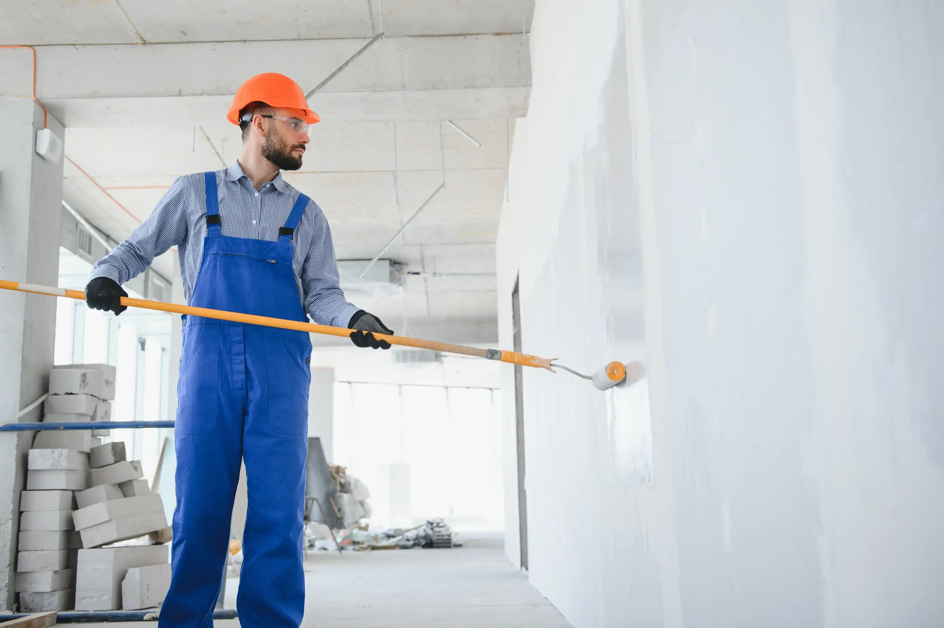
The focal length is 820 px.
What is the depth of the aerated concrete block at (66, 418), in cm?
380.7
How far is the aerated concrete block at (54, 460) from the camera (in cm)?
361.5
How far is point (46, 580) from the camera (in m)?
3.471
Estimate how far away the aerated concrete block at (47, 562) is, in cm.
349.8
